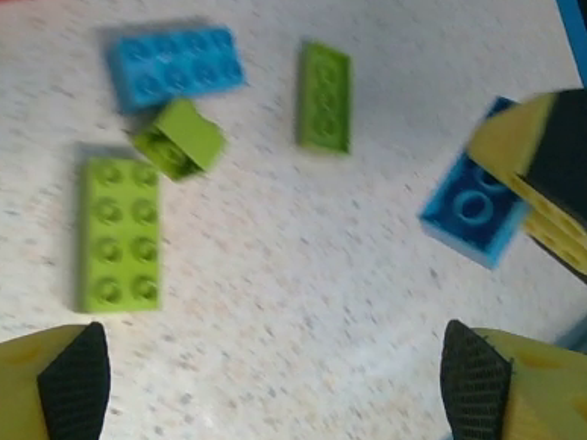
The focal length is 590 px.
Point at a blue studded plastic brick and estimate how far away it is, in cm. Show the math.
Location: (175, 67)
Opposite edges: (112, 79), (236, 50)
Size in the image = √((236 − 112)² + (79 − 50)²) = 127 px
Real size ≈ 6.5 cm
Distance from the camera = focal length × real size ÷ size in the image = 590 × 6.5 ÷ 127 = 30.2 cm
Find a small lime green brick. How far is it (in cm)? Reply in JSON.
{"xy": [181, 140], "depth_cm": 25.9}
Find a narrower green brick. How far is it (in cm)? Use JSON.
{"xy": [325, 96], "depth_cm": 34.7}
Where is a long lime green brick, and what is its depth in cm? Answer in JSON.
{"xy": [120, 234], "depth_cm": 24.6}
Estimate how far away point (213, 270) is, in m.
0.290
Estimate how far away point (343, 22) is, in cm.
38.4
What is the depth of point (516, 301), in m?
0.430
